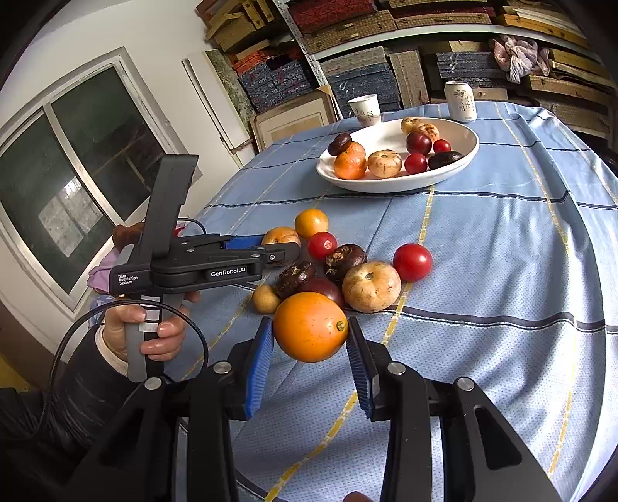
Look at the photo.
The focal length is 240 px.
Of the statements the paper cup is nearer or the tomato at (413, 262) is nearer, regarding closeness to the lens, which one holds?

The tomato is nearer.

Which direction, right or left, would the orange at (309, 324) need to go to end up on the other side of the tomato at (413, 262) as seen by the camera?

Right.

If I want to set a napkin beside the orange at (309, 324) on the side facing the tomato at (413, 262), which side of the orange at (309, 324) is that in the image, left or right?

Right.

